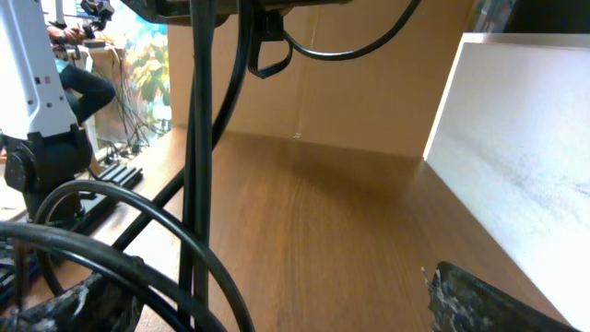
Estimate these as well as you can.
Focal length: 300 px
### whats closer to the camera the surface at [449, 145] or the surface at [473, 238]
the surface at [473, 238]

### How far apart are the surface at [407, 246] and the surface at [276, 158] in real space, point to point?
404 mm

### Can you tell how far the surface at [153, 65] is from the camera?
2267 mm

### Say the depth of the surface at [407, 246].
541 mm

### Guess how far the surface at [276, 158] is from the lens.
810 mm

